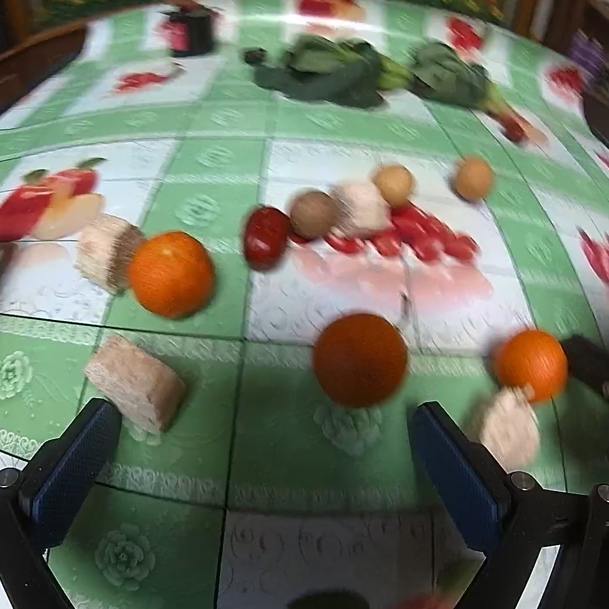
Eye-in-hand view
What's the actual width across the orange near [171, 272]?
30 mm.

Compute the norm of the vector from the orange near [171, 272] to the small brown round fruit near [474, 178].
166 mm.

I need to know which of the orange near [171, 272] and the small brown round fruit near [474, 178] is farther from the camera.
The small brown round fruit.

